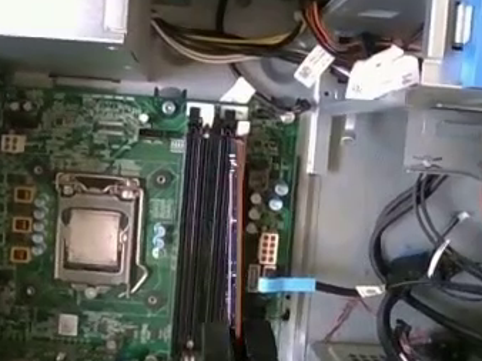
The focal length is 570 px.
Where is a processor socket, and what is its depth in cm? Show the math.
Location: (100, 206)
Endpoints: (100, 285), (102, 175)
Apparent size = √((102 − 100)² + (285 − 175)²) = 110 px
True size ≈ 6.7 cm
Depth = focal length × true size ÷ apparent size = 570 × 6.7 ÷ 110 = 34.7 cm
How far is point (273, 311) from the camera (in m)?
0.35
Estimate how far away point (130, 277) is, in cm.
34.5
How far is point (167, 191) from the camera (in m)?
0.34
